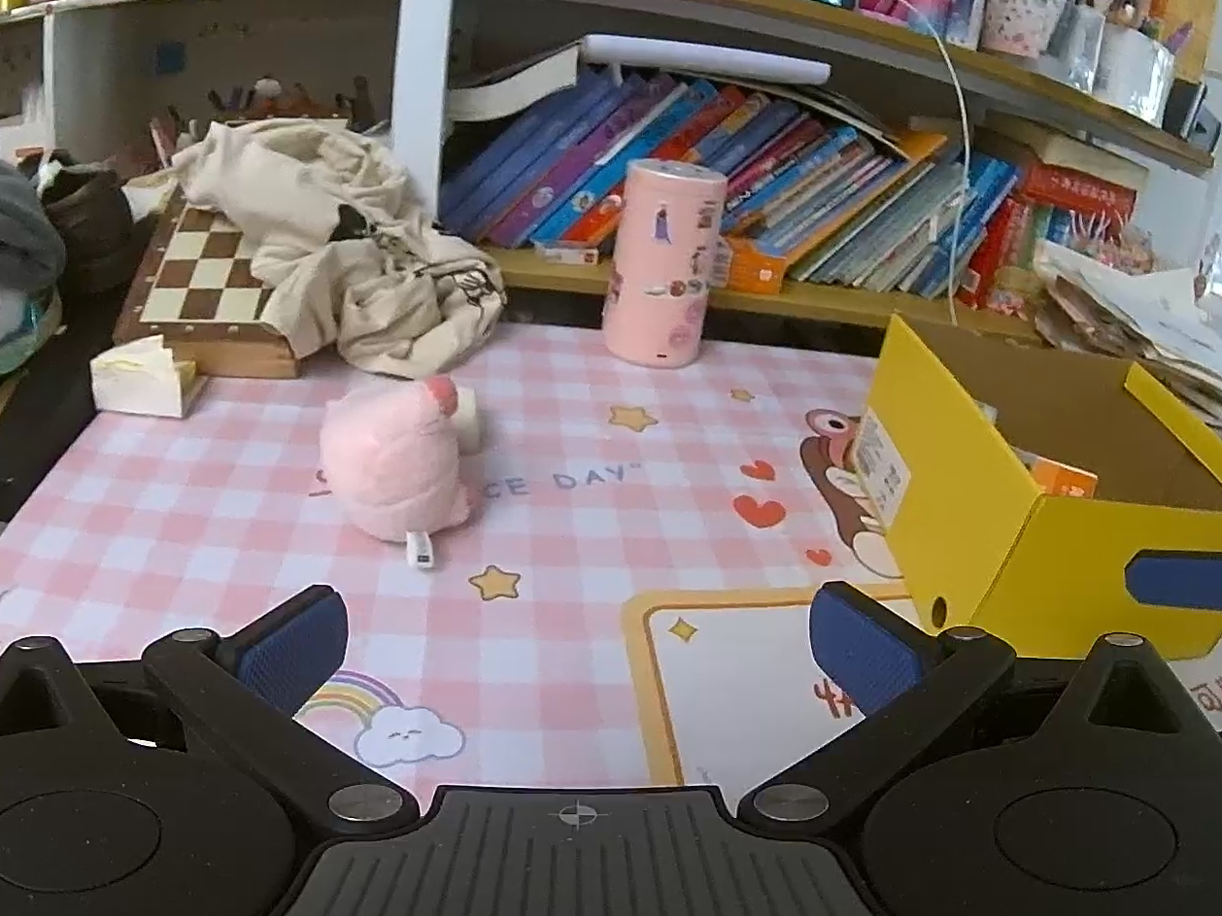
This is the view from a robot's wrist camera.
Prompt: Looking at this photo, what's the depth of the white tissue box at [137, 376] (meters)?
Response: around 0.439 meters

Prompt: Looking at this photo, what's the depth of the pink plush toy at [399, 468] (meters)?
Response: around 0.349 meters

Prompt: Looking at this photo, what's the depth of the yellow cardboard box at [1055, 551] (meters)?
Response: around 0.289 meters

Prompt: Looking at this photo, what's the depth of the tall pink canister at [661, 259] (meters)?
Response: around 0.565 meters

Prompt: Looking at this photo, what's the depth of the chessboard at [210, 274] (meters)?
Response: around 0.504 meters

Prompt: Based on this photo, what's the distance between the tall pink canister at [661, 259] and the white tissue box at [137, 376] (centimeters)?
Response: around 40.6 centimeters

